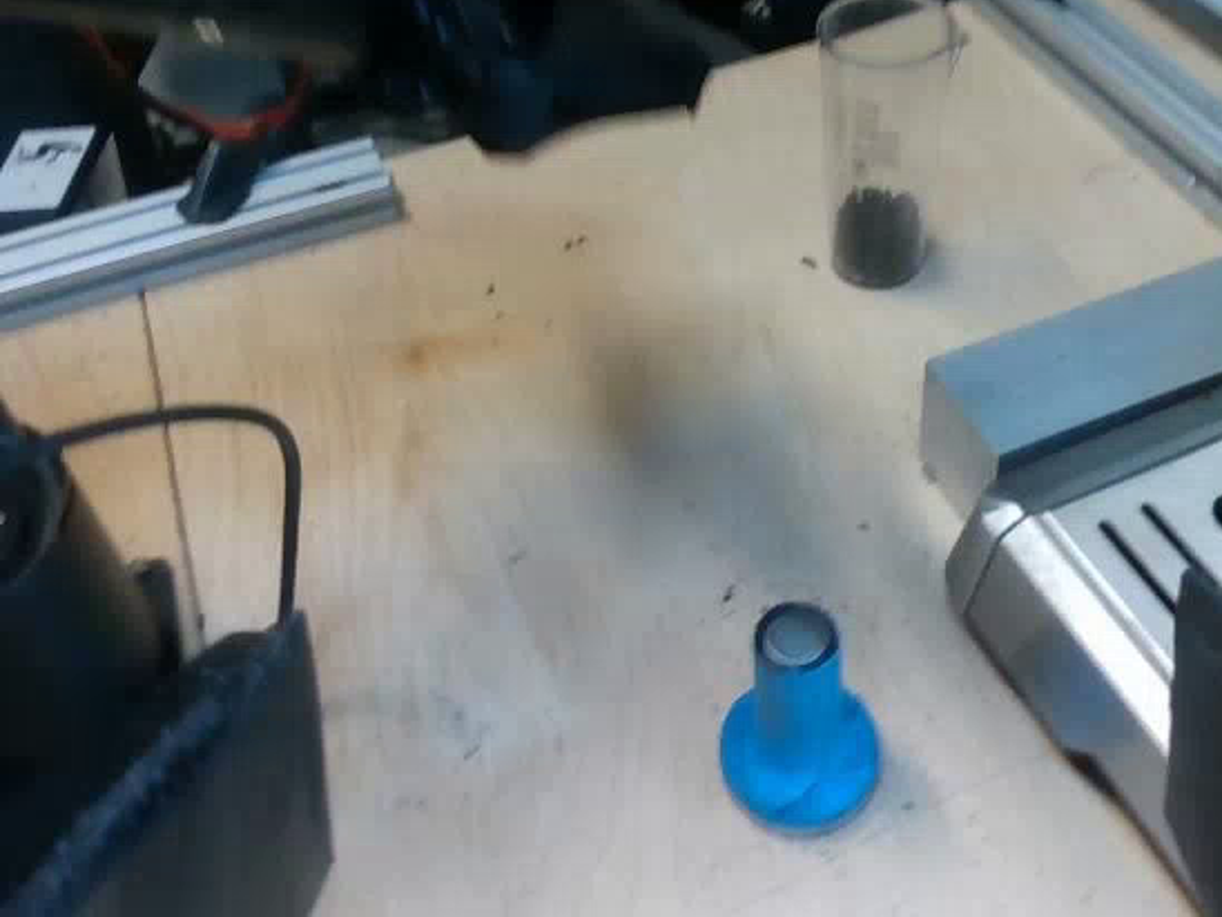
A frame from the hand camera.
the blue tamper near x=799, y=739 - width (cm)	4
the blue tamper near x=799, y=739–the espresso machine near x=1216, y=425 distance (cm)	18
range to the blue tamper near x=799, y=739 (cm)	39
